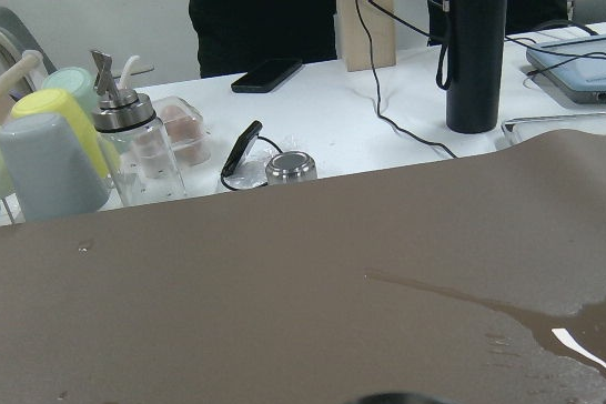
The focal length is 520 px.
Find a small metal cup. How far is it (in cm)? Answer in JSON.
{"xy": [290, 167], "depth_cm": 56.9}
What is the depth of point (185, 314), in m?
0.312
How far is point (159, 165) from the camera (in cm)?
46.4
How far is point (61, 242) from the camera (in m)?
0.391
